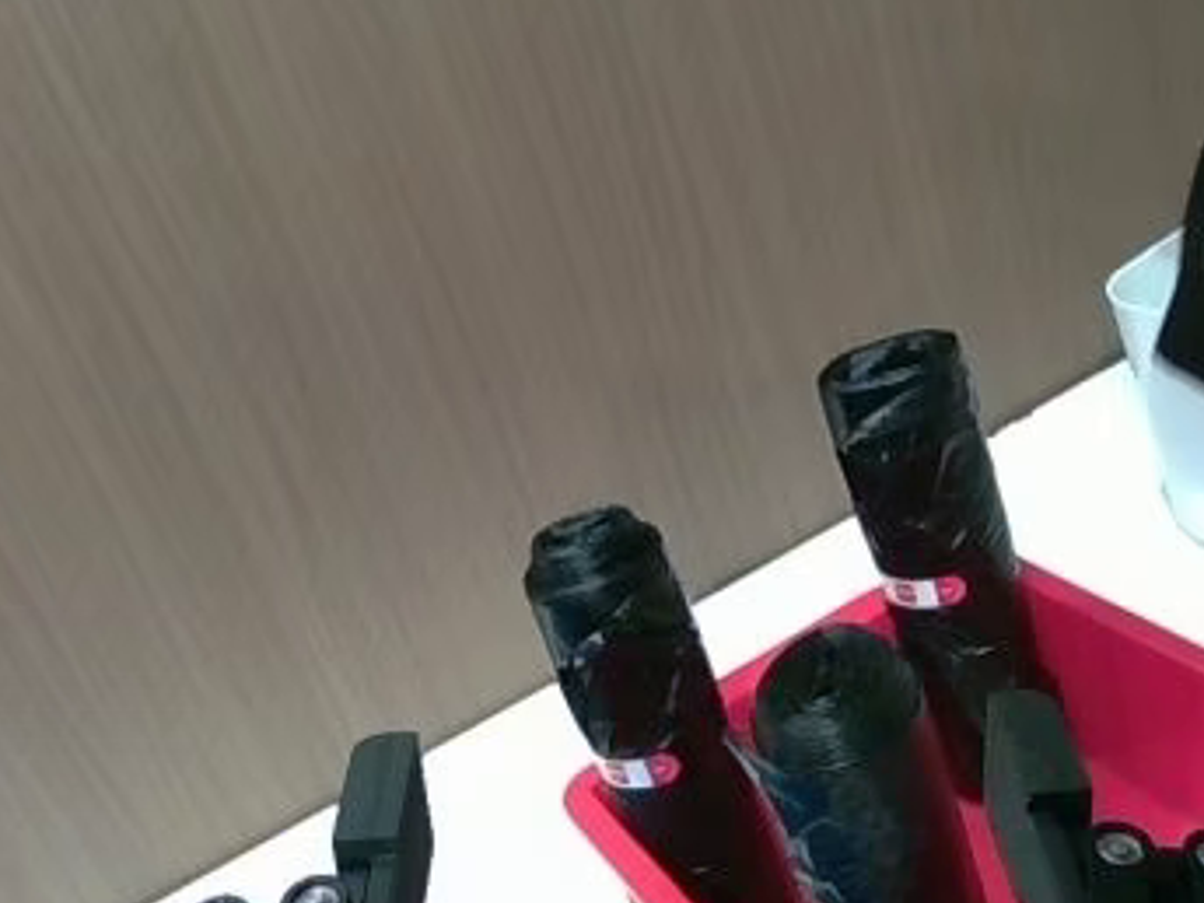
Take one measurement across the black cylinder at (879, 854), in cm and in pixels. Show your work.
Actual span ≈ 3.8 cm
Edges: (799, 881), (962, 828)
Span in pixels = √((962 − 799)² + (881 − 828)²) = 171 px
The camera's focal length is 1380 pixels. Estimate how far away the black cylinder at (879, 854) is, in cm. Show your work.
Depth = focal length × actual span ÷ span in pixels = 1380 × 3.8 ÷ 171 = 30.7 cm
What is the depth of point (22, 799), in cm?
52.8
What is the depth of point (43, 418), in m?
0.508
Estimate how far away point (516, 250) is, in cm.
58.1
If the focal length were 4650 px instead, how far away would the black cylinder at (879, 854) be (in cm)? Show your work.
Depth = focal length × actual span ÷ span in pixels = 4650 × 3.8 ÷ 171 = 103.3 cm
